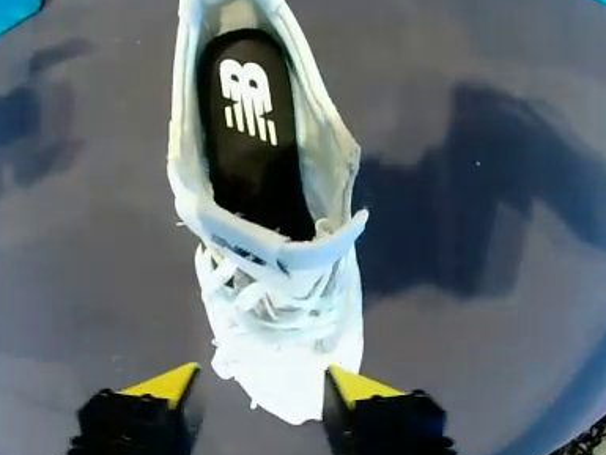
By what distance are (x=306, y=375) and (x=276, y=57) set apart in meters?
0.193

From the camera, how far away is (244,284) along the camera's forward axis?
156 mm

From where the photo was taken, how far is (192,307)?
0.243 m

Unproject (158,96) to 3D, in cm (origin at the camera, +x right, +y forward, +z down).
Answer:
(-11.0, 22.8, -10.5)

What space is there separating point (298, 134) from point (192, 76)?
7.1 cm

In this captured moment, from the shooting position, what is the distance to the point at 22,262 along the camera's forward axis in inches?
8.96

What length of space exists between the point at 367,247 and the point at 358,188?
45 millimetres

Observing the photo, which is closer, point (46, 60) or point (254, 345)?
point (254, 345)

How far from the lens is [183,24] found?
13.9 centimetres

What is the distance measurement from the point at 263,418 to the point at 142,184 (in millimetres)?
222

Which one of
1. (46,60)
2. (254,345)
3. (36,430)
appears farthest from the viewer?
(36,430)

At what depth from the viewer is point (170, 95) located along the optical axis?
0.750 feet

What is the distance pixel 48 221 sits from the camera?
227 mm

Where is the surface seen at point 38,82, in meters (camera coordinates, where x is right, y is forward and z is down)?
(-0.241, 0.215, -0.143)

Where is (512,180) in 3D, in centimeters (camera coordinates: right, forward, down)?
(19.0, 25.5, -4.4)

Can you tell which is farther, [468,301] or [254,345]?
[468,301]

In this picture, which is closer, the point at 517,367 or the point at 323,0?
the point at 323,0

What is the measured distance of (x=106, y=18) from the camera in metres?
0.216

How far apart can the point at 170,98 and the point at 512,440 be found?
510 mm

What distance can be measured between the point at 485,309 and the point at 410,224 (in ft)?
0.368

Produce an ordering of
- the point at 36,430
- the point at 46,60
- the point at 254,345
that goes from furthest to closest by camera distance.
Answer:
the point at 36,430
the point at 46,60
the point at 254,345

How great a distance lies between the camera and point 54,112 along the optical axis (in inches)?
8.66

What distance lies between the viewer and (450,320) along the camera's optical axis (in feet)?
0.853
